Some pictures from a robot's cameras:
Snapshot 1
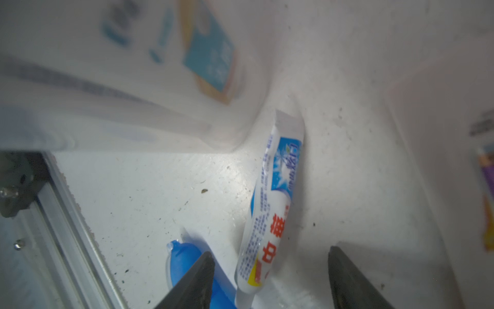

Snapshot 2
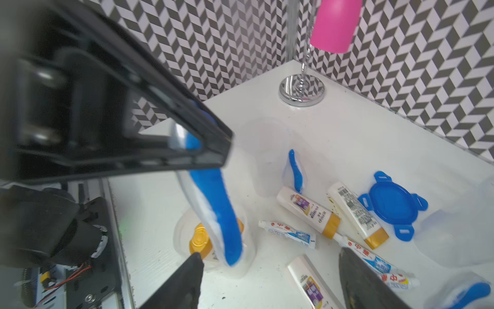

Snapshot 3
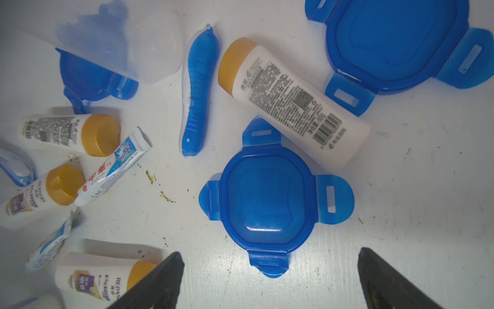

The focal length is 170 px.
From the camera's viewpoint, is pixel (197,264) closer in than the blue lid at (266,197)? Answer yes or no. No
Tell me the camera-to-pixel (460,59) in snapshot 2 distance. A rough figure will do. 0.36 metres
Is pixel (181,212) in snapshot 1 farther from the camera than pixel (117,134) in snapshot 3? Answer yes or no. No
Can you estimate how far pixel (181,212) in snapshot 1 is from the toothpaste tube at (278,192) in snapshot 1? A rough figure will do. 0.08 metres
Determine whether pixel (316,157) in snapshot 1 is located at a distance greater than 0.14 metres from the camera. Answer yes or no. No
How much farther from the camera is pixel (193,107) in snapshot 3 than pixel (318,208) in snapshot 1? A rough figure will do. 0.06 metres
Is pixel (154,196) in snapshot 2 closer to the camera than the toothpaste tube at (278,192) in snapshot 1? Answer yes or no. No
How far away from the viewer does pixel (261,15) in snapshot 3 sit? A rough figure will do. 0.15 metres
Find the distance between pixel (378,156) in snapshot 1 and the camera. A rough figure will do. 0.09 metres
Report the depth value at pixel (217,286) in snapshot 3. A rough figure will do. 0.16 metres
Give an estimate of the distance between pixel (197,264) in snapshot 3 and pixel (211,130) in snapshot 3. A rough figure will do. 0.12 metres
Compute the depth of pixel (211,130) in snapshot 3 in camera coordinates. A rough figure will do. 0.16 metres
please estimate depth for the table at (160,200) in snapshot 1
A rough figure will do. 0.13 metres
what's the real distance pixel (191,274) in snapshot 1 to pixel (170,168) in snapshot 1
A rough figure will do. 0.07 metres
